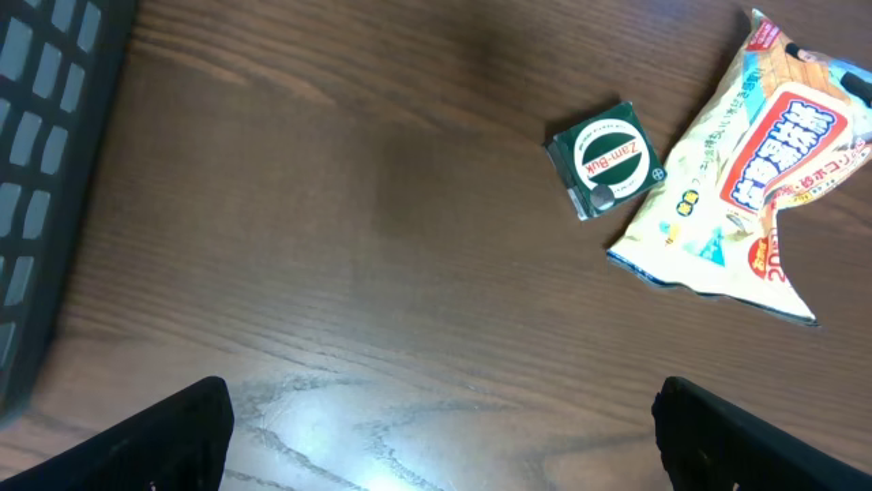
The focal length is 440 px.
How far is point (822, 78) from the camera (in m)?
0.282
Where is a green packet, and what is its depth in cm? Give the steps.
Location: (601, 152)
Edges: (563, 182), (647, 140)
Size in pixels = √((647 - 563)² + (182 - 140)²) = 94 px
Real size ≈ 6.6 cm
Depth = focal length · real size / size in pixels = 440 · 6.6 / 94 = 30.9 cm
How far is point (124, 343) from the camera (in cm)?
28.7
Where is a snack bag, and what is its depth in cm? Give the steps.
Location: (773, 145)
Edges: (708, 293), (837, 61)
Size in pixels = √((837 - 708)² + (293 - 61)²) = 265 px
Real size ≈ 17.1 cm
Depth = focal length · real size / size in pixels = 440 · 17.1 / 265 = 28.4 cm
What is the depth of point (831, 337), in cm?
34.3
